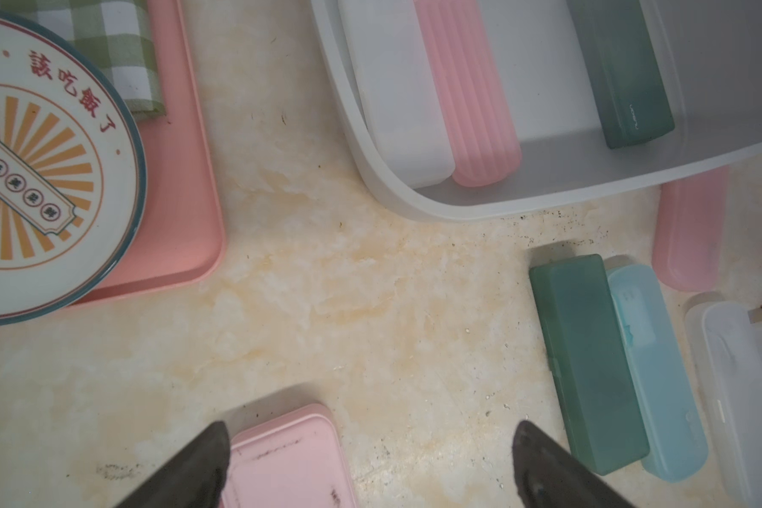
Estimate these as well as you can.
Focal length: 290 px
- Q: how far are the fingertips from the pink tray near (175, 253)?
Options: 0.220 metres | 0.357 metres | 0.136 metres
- 0.220 metres
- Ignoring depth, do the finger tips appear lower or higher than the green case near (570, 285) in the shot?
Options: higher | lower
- lower
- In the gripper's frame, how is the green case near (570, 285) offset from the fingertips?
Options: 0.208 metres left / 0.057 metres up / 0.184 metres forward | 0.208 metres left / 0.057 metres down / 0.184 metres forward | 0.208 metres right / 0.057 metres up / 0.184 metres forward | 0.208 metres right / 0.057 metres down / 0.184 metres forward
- 0.208 metres right / 0.057 metres down / 0.184 metres forward
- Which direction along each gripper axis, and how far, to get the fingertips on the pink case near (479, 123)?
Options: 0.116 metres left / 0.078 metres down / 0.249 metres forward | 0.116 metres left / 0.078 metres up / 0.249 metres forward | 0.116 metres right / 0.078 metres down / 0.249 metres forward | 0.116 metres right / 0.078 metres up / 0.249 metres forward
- 0.116 metres right / 0.078 metres up / 0.249 metres forward
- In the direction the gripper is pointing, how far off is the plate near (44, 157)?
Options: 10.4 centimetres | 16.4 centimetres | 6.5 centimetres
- 16.4 centimetres
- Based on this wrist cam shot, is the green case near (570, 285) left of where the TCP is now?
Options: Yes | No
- No
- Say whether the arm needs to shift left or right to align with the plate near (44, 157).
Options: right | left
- left
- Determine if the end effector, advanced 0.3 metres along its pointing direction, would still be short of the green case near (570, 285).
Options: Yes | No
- No
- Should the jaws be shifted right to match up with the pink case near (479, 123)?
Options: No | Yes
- Yes
